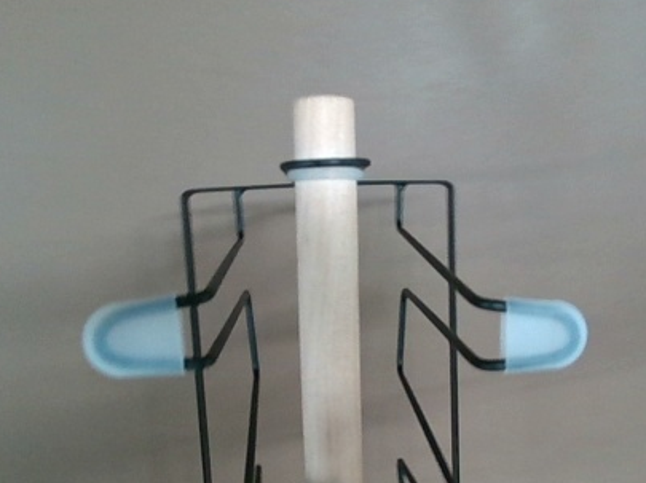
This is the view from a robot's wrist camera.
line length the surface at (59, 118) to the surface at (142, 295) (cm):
12
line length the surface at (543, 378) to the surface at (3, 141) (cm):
38
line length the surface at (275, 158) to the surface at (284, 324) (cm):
11
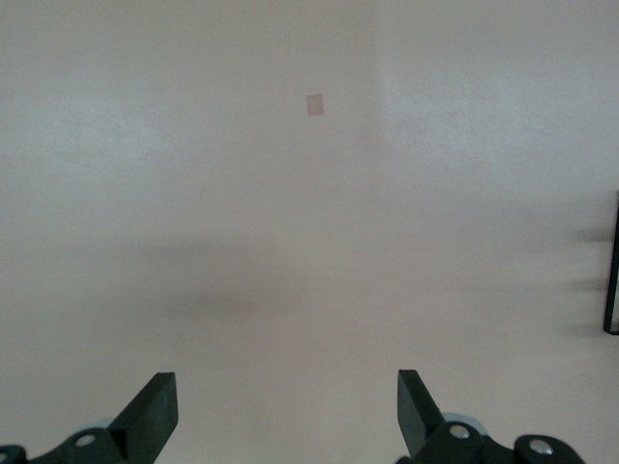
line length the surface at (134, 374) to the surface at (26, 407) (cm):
21
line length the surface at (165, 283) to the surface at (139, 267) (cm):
5
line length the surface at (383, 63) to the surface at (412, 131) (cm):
11
